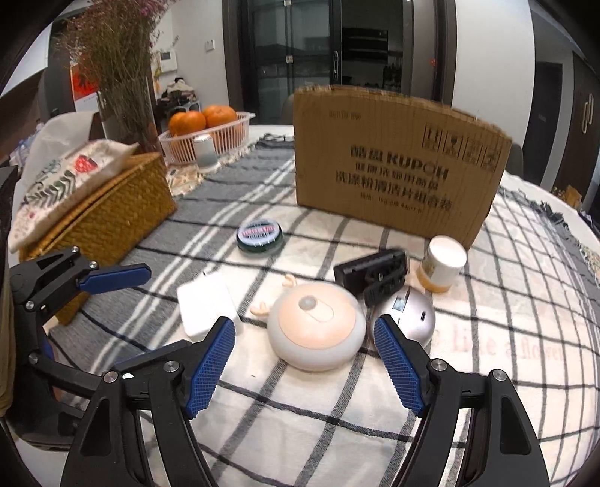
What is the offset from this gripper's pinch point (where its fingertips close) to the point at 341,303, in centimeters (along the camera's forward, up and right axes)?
(2.7, 0.5, 2.5)

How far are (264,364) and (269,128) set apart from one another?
716mm

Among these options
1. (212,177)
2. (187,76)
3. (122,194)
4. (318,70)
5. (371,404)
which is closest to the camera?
(371,404)

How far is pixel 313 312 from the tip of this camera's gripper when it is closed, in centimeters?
2.1

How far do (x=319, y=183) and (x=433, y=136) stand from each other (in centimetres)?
14.0

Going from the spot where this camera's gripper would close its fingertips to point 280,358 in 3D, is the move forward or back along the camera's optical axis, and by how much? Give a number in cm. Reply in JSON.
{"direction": "forward", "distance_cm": 3.0}

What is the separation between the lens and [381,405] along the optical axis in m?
0.13

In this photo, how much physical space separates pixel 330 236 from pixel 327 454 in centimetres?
21.1

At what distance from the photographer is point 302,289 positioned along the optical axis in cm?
16.7

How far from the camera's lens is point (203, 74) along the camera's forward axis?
1.28 meters

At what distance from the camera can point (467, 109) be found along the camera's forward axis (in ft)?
3.02

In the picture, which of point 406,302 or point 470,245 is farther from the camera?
point 470,245

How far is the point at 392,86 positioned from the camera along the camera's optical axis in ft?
8.32

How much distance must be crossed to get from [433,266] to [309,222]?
15.2 cm

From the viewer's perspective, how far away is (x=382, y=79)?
2.52 metres

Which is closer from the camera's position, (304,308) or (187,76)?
(304,308)

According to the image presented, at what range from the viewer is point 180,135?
1.337 ft

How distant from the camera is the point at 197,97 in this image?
1437mm

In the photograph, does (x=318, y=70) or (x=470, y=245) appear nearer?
(x=470, y=245)

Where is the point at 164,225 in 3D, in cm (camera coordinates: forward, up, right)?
(28.6, 4.6, -19.9)

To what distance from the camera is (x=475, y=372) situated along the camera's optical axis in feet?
0.44

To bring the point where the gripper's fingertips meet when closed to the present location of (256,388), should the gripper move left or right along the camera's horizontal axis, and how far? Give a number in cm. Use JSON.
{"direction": "left", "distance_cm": 3.4}

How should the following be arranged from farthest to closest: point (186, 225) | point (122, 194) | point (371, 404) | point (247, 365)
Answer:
point (186, 225), point (122, 194), point (247, 365), point (371, 404)

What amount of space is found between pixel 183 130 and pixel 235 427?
1.721 feet

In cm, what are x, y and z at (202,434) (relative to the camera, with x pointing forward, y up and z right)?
(11.2, -12.1, -6.9)

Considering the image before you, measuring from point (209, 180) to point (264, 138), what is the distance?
0.27 meters

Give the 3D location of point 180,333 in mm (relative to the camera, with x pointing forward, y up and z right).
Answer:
(171, -65, -106)
